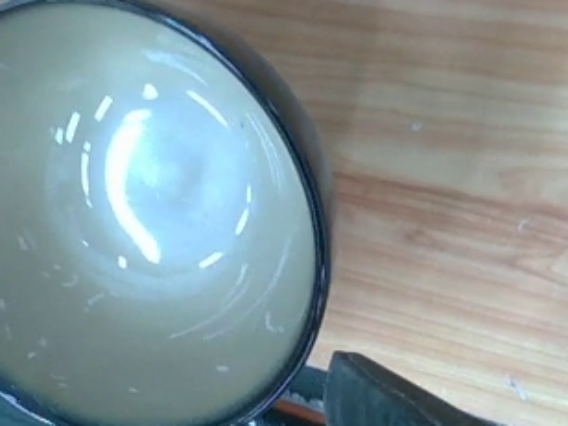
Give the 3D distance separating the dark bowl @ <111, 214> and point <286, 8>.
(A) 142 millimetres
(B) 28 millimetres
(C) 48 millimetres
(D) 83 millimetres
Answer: D
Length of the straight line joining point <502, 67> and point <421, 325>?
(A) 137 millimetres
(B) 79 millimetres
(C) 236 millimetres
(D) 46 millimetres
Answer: B
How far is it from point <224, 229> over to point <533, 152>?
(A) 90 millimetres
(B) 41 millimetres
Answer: A
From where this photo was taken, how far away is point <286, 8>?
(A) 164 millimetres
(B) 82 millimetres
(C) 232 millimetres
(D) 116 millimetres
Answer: C
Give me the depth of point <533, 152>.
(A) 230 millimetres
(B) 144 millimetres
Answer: A
